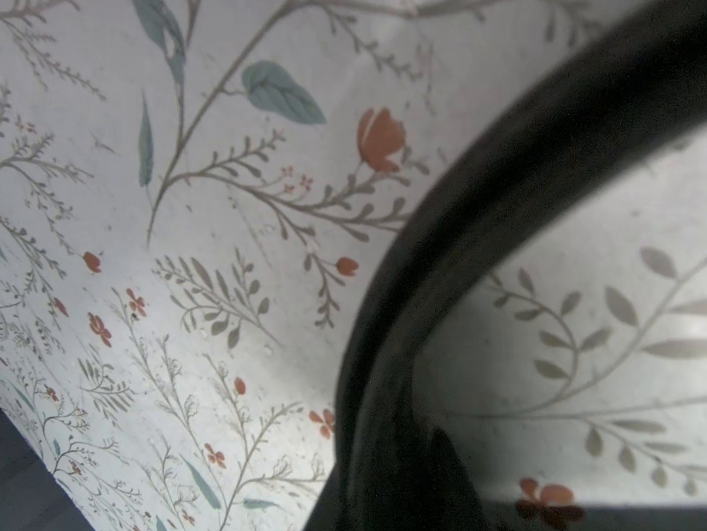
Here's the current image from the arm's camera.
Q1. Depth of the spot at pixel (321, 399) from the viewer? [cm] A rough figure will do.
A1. 11 cm

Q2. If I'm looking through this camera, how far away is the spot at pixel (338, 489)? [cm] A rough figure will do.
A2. 7 cm

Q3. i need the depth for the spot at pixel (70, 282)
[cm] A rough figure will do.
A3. 17 cm

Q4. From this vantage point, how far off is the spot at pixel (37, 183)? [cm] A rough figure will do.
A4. 15 cm

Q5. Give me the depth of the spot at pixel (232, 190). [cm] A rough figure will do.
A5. 10 cm

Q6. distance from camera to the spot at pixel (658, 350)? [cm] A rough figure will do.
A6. 6 cm

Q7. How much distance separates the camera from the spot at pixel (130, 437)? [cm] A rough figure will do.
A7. 22 cm

